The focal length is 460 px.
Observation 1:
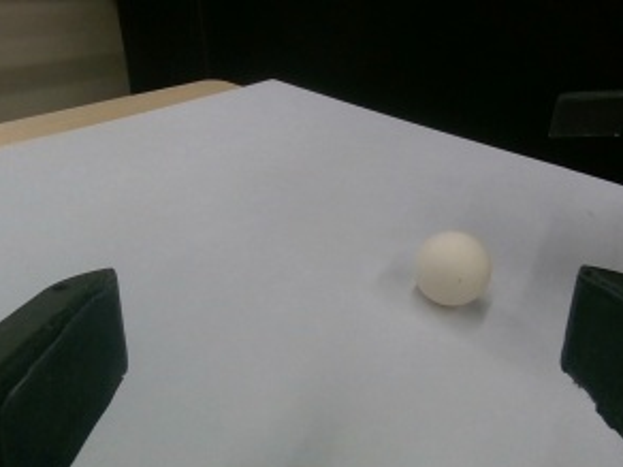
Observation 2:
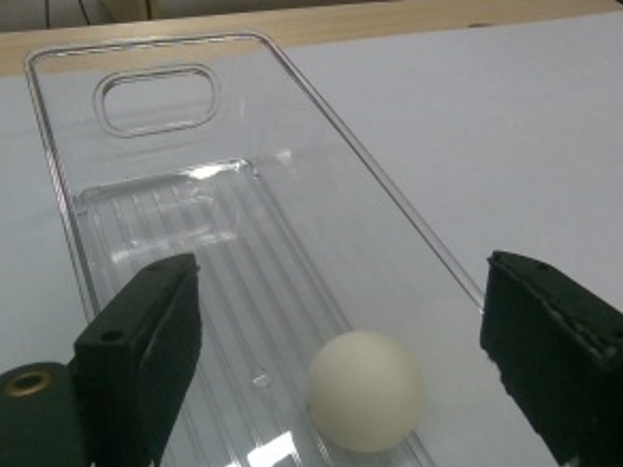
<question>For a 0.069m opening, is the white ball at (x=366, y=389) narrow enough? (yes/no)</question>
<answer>Yes.</answer>
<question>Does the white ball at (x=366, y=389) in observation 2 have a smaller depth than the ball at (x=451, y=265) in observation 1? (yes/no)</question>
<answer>Yes.</answer>
